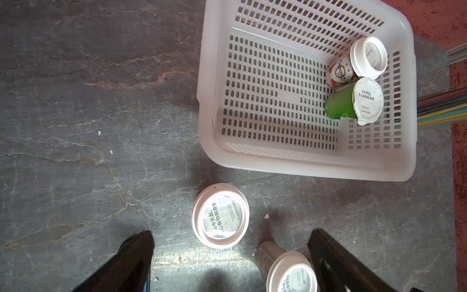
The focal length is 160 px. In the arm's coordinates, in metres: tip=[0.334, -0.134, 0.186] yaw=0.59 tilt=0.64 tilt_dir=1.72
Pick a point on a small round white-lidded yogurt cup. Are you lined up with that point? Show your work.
Small round white-lidded yogurt cup: at (221, 208)
Where the gripper would land if lowered straight down: (206, 200)
Gap right in the image ≈ 0.021 m
Gap up in the image ≈ -0.013 m
Image right, in the arm's axes = (cos(yaw), sin(yaw)) = (cos(0.59), sin(0.59)) = (0.831, 0.556)
Image up, in the arm's axes = (-sin(yaw), cos(yaw)) = (-0.556, 0.831)
Move = gap right * image right + gap up * image up = 0.021 * (0.831, 0.556) + (-0.013) * (-0.556, 0.831) = (0.025, 0.001) m
Target = tip + move = (0.334, -0.134) + (0.025, 0.001) = (0.359, -0.133) m
Length of the move = sqrt(0.025^2 + 0.001^2) = 0.025 m
Lined up (within 0.02 m)? 0.025 >= 0.02, so no
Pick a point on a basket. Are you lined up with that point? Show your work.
Basket: at (271, 44)
Where the gripper would land if lowered straight down: (206, 200)
Gap right in the image ≈ 0.132 m
Gap up in the image ≈ 0.251 m
Image right, in the arm's axes = (cos(yaw), sin(yaw)) = (cos(0.59), sin(0.59)) = (0.831, 0.556)
Image up, in the arm's axes = (-sin(yaw), cos(yaw)) = (-0.556, 0.831)
Move = gap right * image right + gap up * image up = 0.132 * (0.831, 0.556) + 0.251 * (-0.556, 0.831) = (-0.030, 0.282) m
Target = tip + move = (0.334, -0.134) + (-0.030, 0.282) = (0.304, 0.148) m
Length of the move = sqrt((-0.030)^2 + 0.282^2) = 0.284 m
Lined up (within 0.02 m)? 0.284 >= 0.02, so no
